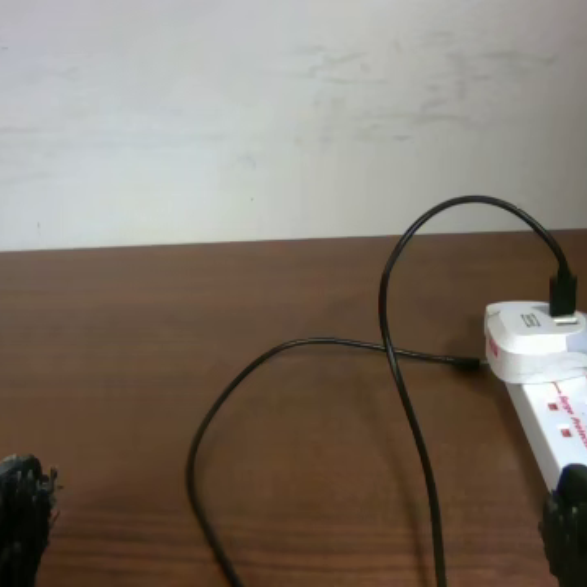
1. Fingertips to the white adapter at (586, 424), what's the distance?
26.7cm
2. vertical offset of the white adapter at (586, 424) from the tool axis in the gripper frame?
12.4cm down
